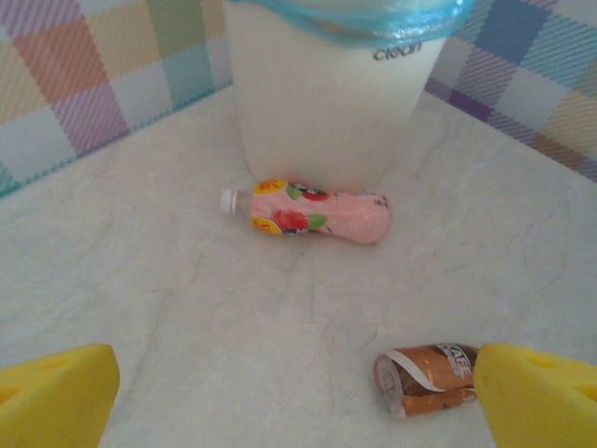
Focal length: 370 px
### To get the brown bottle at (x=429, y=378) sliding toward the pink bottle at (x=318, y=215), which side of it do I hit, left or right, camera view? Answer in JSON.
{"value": "right"}

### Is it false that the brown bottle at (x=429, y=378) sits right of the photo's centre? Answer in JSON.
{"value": "no"}

